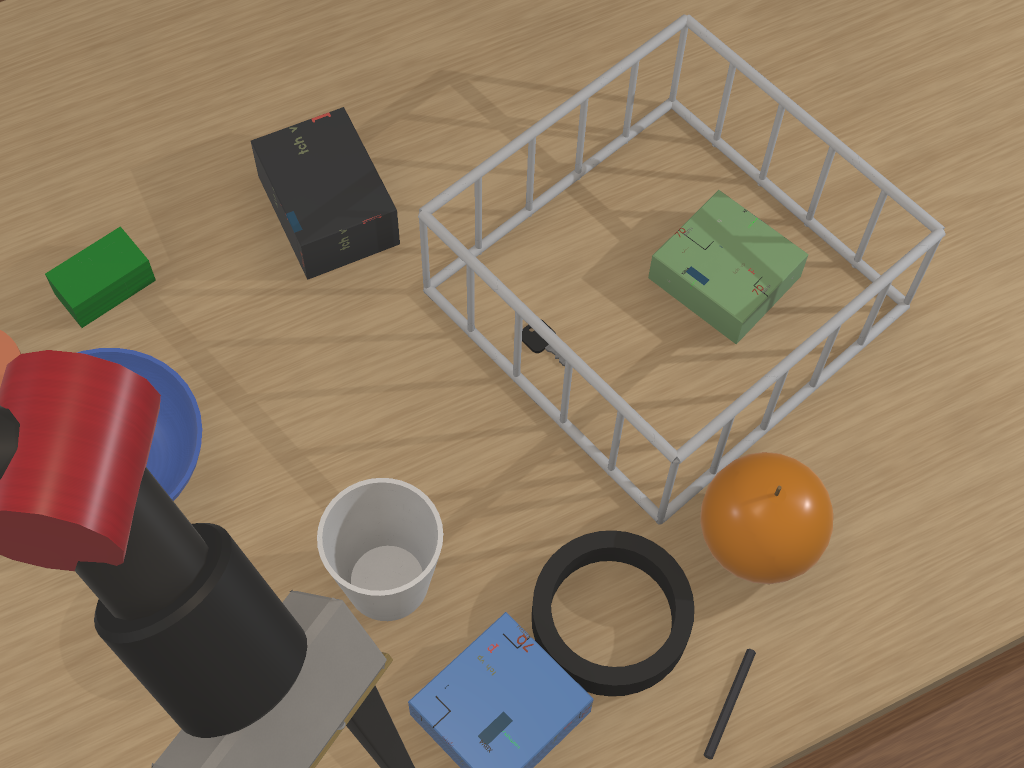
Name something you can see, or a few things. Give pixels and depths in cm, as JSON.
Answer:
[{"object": "block", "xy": [101, 277], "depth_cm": 105.3}]

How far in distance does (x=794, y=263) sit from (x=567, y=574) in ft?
0.869

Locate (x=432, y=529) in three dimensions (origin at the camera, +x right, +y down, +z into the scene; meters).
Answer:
(-0.047, 0.086, 0.936)

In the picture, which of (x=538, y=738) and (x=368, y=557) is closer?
(x=538, y=738)

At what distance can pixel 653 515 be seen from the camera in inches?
39.53

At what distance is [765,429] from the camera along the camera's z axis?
1031mm

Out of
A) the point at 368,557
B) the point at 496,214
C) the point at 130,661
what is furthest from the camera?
the point at 496,214

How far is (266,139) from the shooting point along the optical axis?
1.084 meters

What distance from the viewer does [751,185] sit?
3.701ft

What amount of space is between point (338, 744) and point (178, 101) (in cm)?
49.2

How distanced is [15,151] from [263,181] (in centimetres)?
18.5

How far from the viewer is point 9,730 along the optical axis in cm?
94.2

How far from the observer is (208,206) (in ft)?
3.649

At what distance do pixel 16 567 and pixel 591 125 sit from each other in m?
0.504

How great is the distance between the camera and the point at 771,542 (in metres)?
0.934

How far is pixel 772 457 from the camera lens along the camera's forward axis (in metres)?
0.960

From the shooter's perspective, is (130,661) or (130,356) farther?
(130,356)

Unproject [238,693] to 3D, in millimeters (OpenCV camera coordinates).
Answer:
(-119, 134, 685)
